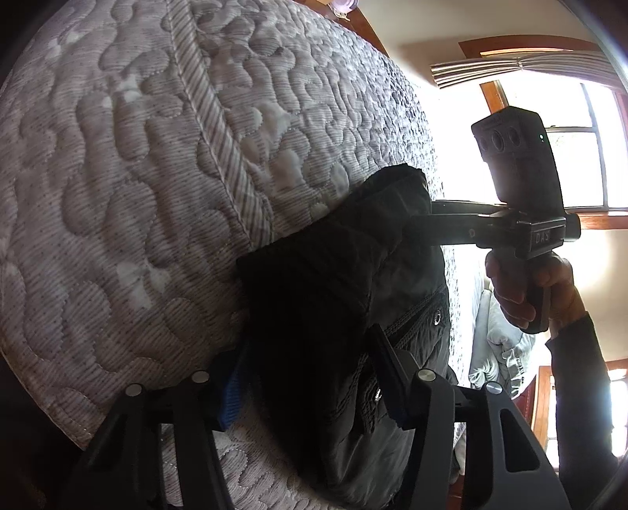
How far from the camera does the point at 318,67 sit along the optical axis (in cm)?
14.4

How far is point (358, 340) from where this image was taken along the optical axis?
9.0cm

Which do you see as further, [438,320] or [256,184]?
[438,320]

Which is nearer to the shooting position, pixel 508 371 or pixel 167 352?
pixel 167 352

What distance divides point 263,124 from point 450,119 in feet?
4.356

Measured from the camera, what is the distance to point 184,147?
0.275ft

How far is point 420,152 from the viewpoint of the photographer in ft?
1.219

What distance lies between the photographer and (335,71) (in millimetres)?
166

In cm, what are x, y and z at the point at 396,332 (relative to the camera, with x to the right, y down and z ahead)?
(4.8, 3.8, 13.1)

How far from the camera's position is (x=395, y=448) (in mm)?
154

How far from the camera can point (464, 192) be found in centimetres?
96.9

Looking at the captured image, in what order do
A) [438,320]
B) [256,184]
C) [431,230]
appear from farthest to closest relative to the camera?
[438,320] > [431,230] > [256,184]

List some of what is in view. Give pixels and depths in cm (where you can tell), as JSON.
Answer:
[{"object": "bright window", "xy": [581, 157]}, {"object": "quilted grey mattress", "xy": [137, 196], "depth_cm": 7.1}]

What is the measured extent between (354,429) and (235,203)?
0.135m

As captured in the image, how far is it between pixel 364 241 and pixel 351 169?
9.1 centimetres

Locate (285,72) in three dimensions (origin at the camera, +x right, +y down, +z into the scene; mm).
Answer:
(-18, -127, 119)

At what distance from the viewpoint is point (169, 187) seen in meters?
0.081

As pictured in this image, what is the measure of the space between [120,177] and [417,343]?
7.33 inches
